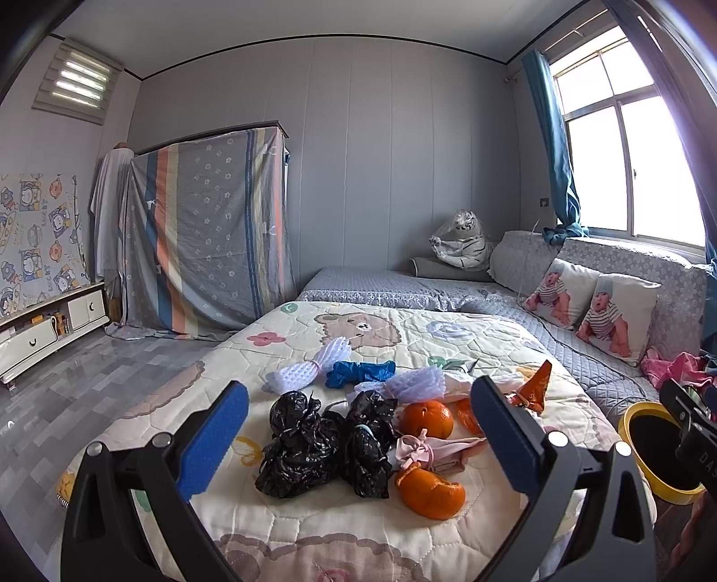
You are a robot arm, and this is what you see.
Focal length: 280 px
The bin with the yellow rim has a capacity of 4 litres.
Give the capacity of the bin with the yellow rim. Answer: 4 litres
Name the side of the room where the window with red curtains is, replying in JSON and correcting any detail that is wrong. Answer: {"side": "right", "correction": "the curtains are blue, not red"}
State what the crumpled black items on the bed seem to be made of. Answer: They seem to be made of thin, shiny plastic.
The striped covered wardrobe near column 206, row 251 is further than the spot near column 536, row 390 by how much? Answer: roughly 1.58m
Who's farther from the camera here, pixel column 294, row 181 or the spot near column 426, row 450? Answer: pixel column 294, row 181
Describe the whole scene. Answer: A bedroom with grey walls is seen from behind a two-jawed gripper, facing a bed with a quilted, cartoon-patterned cover. Crumpled black bundles, orange items and pieces of pale netting are gathered on the bed. Behind it are a cloth-draped wardrobe, a grey padded seating area with printed pillows, and a bright window.
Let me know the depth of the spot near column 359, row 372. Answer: roughly 0.41m
